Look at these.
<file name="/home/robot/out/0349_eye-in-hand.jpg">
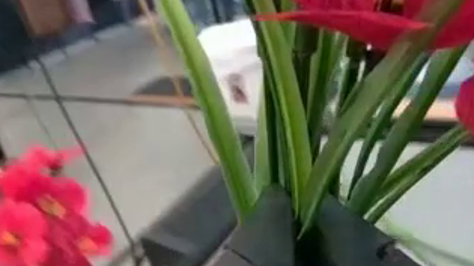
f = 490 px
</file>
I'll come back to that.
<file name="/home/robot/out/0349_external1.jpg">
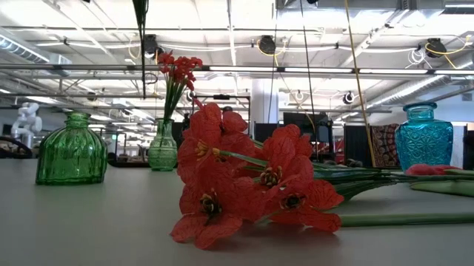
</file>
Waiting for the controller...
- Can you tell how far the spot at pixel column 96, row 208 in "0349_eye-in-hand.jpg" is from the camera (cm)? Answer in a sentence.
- From where the picture was taken, the spot at pixel column 96, row 208 in "0349_eye-in-hand.jpg" is about 249.7 cm away.
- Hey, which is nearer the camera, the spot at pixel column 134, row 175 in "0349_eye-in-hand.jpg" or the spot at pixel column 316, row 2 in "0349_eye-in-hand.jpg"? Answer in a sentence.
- Out of the spot at pixel column 134, row 175 in "0349_eye-in-hand.jpg" and the spot at pixel column 316, row 2 in "0349_eye-in-hand.jpg", closest to the camera is the spot at pixel column 316, row 2 in "0349_eye-in-hand.jpg".
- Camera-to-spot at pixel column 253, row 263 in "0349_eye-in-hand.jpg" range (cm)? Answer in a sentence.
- The camera's distance to the spot at pixel column 253, row 263 in "0349_eye-in-hand.jpg" comes out to 6.8 cm.
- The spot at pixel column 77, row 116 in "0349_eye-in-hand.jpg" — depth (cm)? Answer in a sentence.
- The distance from the camera to the spot at pixel column 77, row 116 in "0349_eye-in-hand.jpg" is 373.9 cm.
